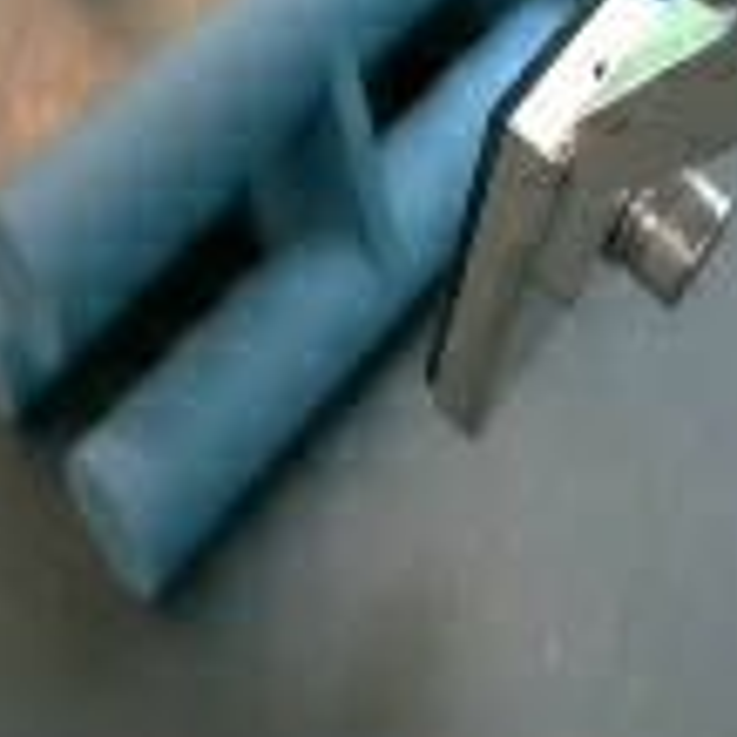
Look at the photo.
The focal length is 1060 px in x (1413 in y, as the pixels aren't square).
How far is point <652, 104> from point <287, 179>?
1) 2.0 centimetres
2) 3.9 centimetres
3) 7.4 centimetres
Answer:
3
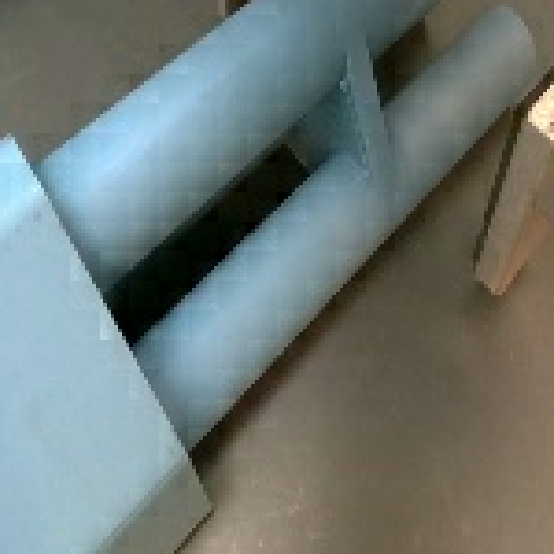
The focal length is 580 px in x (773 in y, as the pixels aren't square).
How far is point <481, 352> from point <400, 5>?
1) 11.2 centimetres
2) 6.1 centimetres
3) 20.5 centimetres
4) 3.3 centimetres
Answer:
2
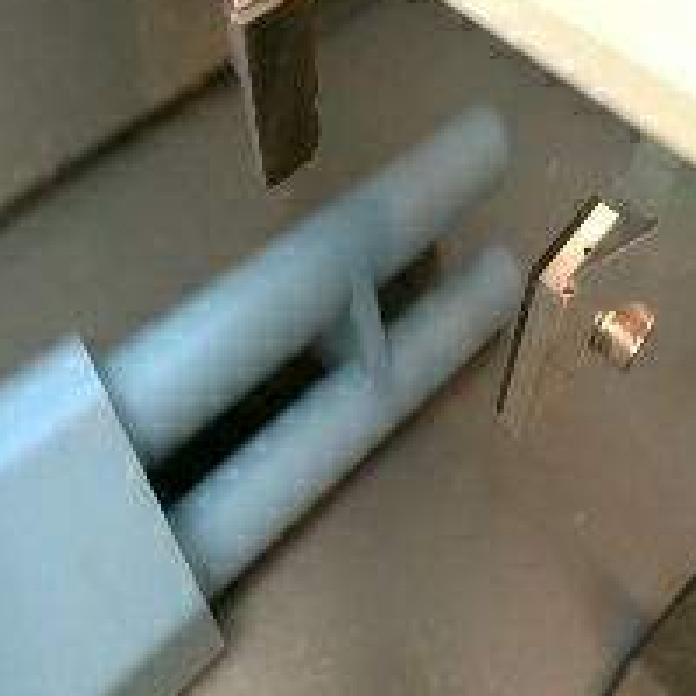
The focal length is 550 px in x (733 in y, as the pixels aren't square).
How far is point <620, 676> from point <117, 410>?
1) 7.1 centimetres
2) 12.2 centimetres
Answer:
2
